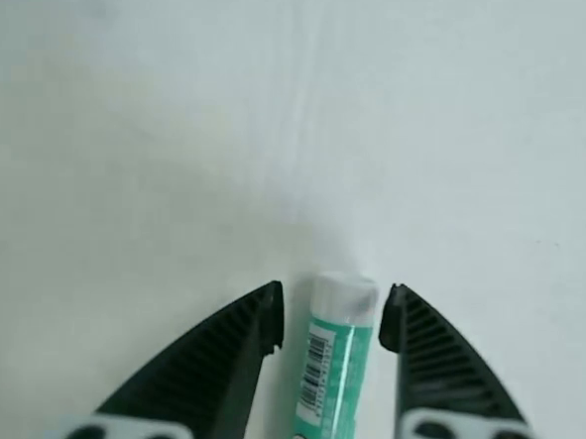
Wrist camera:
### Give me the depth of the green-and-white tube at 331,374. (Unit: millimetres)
140 mm

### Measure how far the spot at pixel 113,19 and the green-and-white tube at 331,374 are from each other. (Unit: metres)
0.137 m

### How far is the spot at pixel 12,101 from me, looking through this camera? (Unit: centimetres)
15.2 cm

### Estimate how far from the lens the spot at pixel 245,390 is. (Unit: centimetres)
10.5 cm

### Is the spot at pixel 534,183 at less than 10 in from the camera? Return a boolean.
true

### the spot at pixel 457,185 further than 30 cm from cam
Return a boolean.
false

